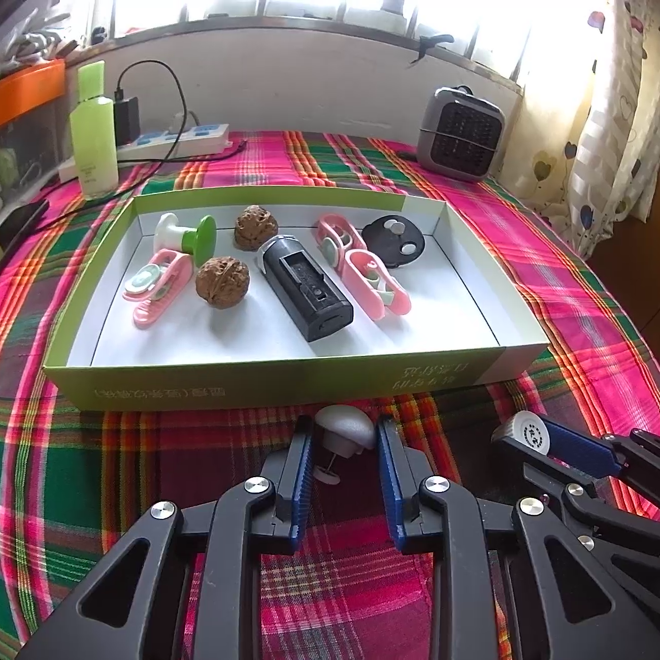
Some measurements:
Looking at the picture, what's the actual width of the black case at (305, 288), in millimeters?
Maybe 28 millimeters.
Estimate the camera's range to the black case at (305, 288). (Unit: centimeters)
Looks like 15.5 centimeters.
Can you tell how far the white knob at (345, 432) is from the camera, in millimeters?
Maybe 110 millimeters.
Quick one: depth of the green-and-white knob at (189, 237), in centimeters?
The camera is 16.1 centimeters from the green-and-white knob at (189, 237).
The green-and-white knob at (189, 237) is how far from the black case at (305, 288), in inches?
Around 3.2 inches, point to point.
